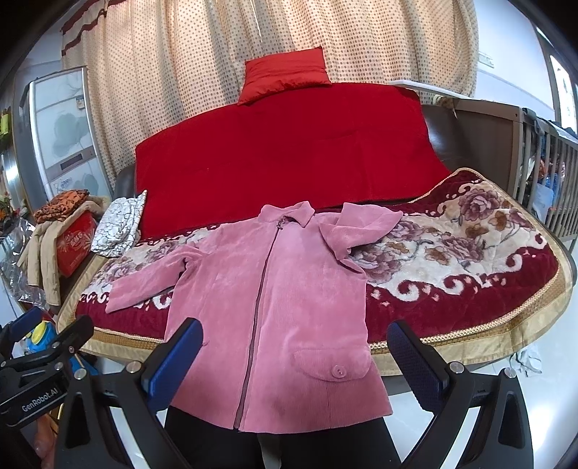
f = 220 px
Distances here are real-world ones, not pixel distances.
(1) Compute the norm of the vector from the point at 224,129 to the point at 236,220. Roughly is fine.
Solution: around 0.42 m
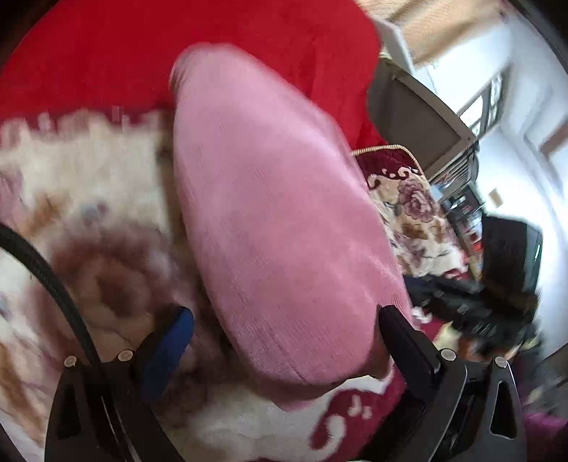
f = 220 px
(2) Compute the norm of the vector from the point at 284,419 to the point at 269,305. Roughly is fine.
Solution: around 0.10 m
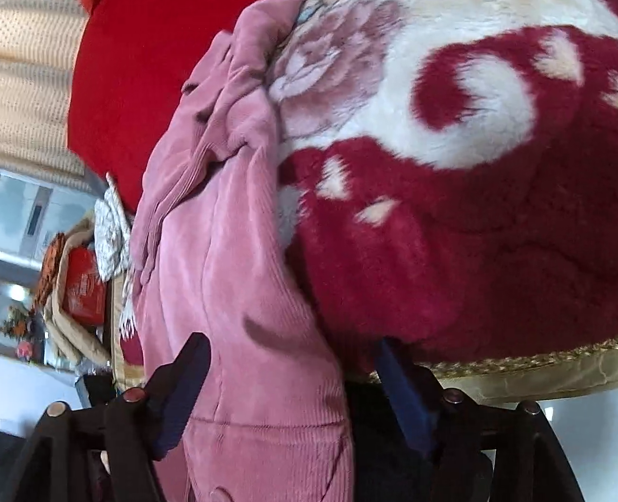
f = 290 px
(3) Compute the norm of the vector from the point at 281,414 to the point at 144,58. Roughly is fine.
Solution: around 0.76 m
